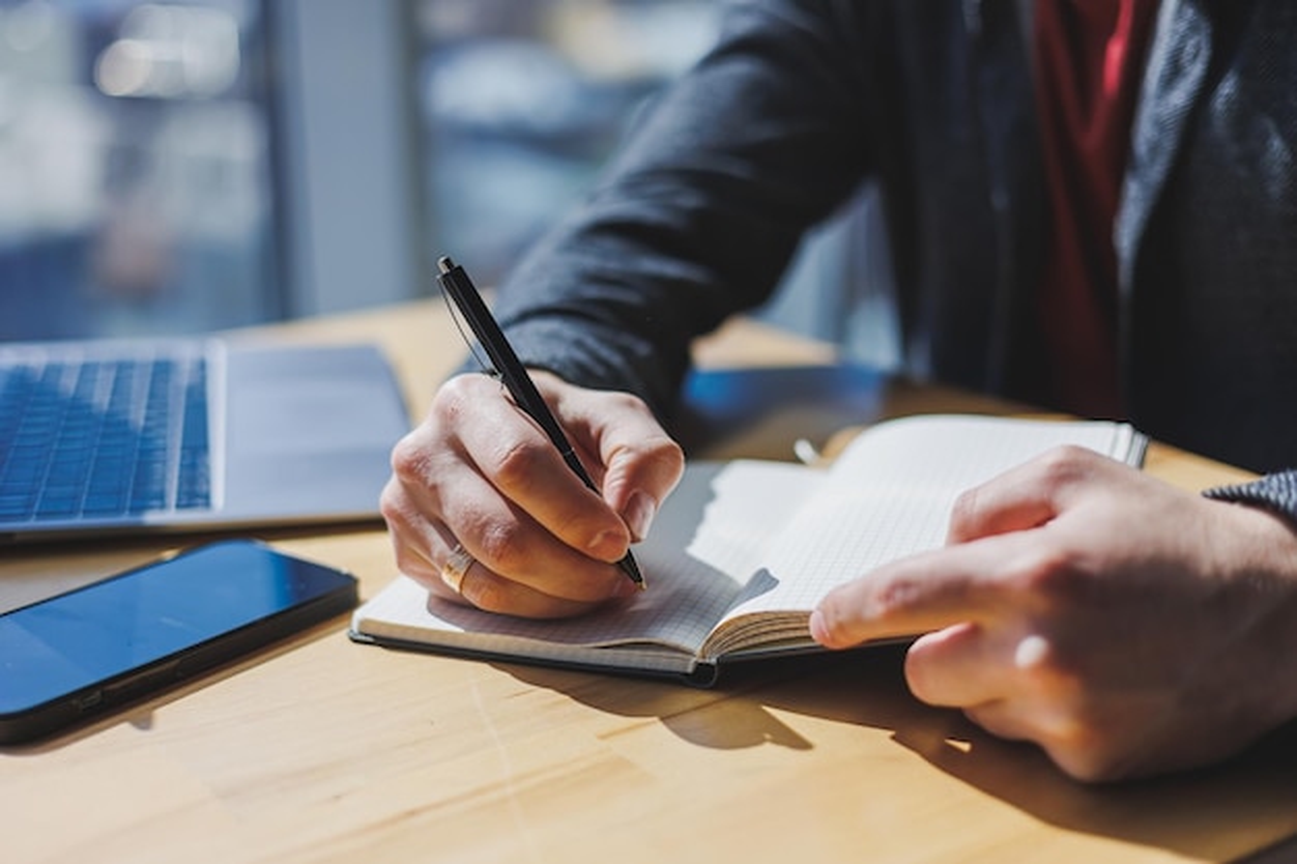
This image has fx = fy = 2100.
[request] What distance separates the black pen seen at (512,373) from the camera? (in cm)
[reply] 67.3
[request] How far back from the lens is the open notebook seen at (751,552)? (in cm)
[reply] 70.3
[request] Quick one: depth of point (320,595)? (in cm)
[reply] 68.5
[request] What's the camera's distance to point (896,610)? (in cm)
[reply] 58.5
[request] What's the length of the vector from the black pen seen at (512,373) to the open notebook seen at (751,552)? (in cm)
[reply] 10.2
